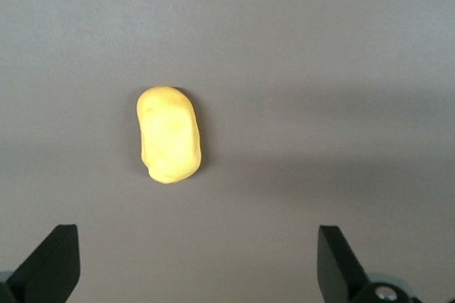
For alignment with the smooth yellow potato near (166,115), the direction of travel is left.
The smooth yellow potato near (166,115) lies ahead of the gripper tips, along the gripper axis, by 8.0 inches.
